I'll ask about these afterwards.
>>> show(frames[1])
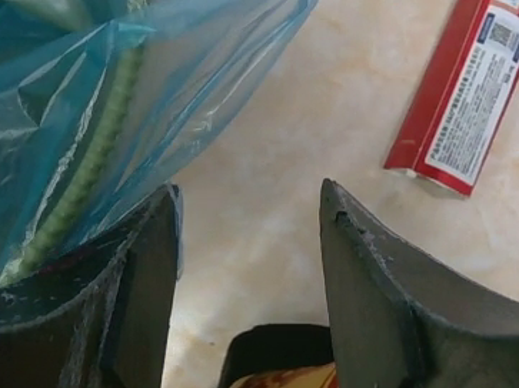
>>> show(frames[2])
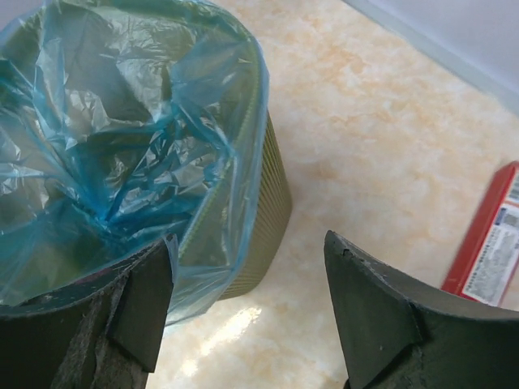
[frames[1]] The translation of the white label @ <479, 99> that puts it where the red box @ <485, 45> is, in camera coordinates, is 0.7 centimetres right, 3.7 centimetres up and 0.8 centimetres forward.
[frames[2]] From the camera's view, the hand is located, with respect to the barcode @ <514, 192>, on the left.
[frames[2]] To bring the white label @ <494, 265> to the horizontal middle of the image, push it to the left.
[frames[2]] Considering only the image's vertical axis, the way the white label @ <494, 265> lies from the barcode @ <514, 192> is down.
